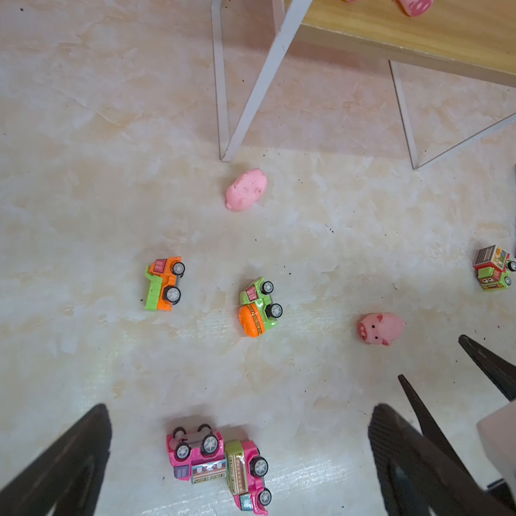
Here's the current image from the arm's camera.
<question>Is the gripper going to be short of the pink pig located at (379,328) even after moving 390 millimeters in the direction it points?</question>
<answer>No.</answer>
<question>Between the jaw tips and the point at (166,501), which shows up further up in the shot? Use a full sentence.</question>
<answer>In the shot, the jaw tips appear further up.</answer>
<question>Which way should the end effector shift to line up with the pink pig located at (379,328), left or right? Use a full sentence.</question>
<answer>In this image, the pink pig located at (379,328) sits on the gripper's right.</answer>
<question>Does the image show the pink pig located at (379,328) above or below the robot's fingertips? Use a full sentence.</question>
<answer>In the image, the pink pig located at (379,328) is above the robot's fingertips.</answer>
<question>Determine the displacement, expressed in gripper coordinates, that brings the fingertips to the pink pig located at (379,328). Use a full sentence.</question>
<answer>Shift 150 millimeters to the right, 121 millimeters down and 181 millimeters forward.</answer>
